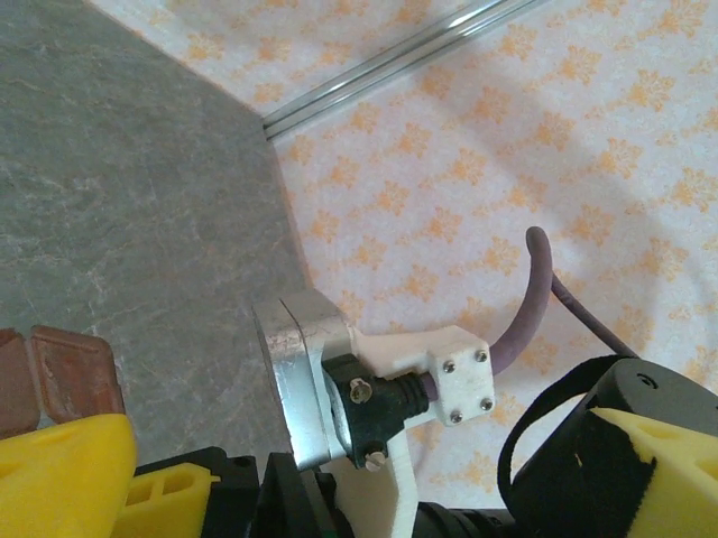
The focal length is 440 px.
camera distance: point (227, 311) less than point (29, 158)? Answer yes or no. No
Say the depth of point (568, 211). About 60.0 cm
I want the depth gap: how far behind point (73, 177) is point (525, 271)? About 25.3 cm
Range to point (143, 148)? About 45.1 cm
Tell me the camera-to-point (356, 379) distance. About 10.2 cm
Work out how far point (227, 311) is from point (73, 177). About 19.7 cm
